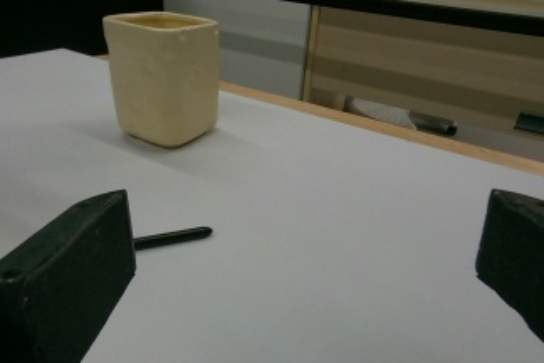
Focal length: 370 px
Query: Looking at the picture, what's the actual width of the cup? No need to be exact.
Result: I'd estimate 10 centimeters.
